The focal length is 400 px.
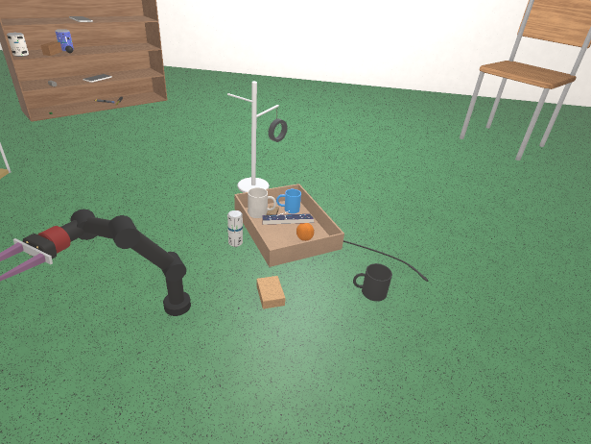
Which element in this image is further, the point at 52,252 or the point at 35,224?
the point at 35,224

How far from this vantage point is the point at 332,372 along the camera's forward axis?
3.540ft

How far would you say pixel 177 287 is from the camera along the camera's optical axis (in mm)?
1165

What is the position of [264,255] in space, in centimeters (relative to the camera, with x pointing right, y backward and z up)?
(-11.0, -144.3, -11.9)

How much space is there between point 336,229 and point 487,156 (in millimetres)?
1400

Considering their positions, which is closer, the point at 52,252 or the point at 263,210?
the point at 52,252

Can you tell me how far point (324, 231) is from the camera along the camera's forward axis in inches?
63.63

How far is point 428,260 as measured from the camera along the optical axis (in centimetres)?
150.4

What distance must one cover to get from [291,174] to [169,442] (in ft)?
4.436

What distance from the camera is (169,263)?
1.106 metres

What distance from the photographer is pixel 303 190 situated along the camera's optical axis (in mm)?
1738

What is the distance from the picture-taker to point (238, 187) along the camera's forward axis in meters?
1.847

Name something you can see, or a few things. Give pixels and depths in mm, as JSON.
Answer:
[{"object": "mug", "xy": [258, 204], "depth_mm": 1616}, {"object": "can", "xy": [235, 228], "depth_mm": 1447}, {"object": "book", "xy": [287, 219], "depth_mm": 1510}]

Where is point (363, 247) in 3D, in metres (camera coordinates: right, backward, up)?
(0.266, -1.542, -0.098)

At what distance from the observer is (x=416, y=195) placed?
192.0cm

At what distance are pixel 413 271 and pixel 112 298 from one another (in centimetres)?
102.0

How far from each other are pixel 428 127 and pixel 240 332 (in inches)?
84.33
